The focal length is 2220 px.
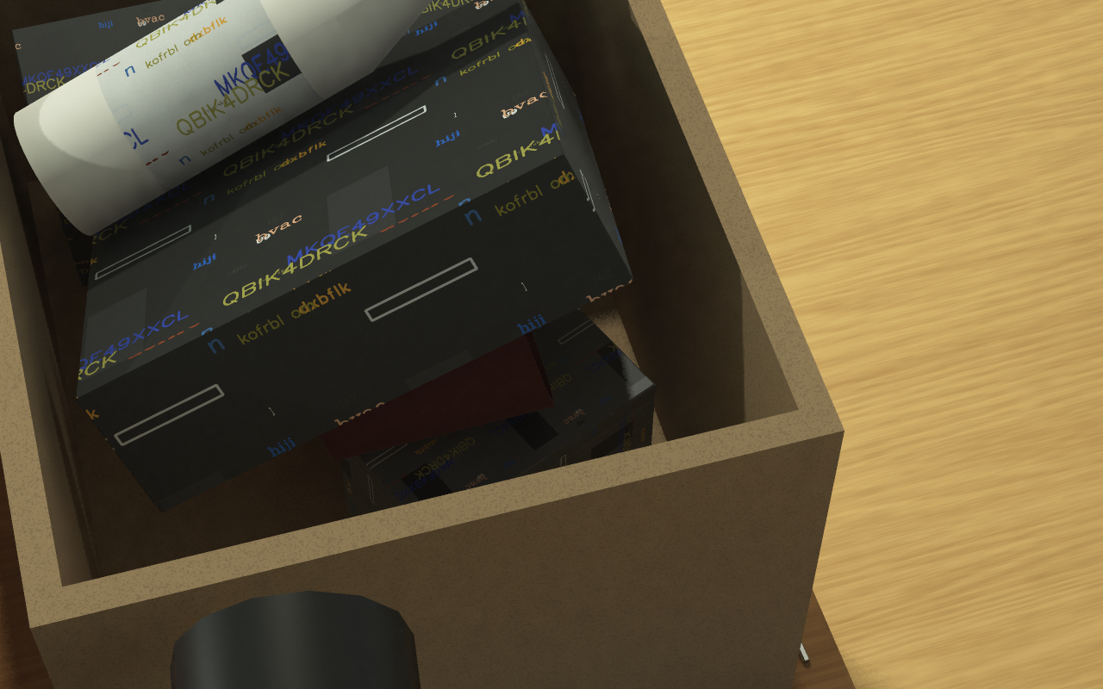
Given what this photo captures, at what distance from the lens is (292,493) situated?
1055mm

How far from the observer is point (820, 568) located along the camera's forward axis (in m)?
1.961

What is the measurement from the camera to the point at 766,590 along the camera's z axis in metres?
0.906

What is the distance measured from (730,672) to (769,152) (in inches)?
52.26

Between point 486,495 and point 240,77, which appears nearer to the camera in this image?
point 486,495

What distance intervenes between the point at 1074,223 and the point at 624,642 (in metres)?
1.386

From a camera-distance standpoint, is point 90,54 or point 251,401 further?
point 90,54

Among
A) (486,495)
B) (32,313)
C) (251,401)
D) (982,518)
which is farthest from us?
(982,518)

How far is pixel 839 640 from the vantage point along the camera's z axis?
192.1 centimetres

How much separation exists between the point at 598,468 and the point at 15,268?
273mm

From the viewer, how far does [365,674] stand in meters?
0.661

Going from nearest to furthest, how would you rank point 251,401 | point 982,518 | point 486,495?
point 486,495
point 251,401
point 982,518

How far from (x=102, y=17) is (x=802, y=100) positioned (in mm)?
1373

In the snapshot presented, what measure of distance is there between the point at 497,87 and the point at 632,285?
0.203 m

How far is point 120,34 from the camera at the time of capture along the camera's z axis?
983 mm

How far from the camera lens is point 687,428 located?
1.020 metres

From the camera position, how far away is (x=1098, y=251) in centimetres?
216.5

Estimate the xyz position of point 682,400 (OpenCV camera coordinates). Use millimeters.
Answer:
(60, 25, 1017)

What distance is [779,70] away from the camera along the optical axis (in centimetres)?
230.0

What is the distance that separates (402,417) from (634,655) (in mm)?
140

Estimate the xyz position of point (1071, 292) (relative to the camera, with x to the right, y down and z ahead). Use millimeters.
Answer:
(500, -50, 2136)

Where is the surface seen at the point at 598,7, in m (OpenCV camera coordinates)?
(0.021, -0.152, 1.002)
